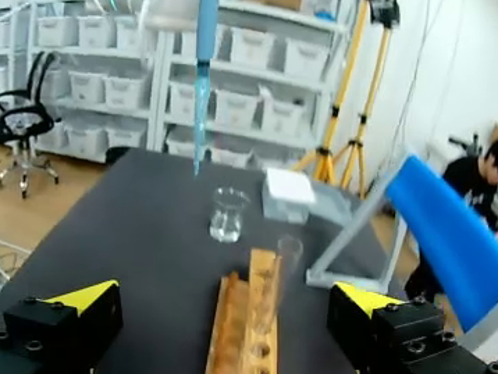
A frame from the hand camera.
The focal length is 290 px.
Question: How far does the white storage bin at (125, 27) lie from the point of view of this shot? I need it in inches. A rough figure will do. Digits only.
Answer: 67

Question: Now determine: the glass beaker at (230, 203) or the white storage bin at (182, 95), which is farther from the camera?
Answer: white storage bin

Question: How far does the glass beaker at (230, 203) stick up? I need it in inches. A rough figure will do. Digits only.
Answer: 3

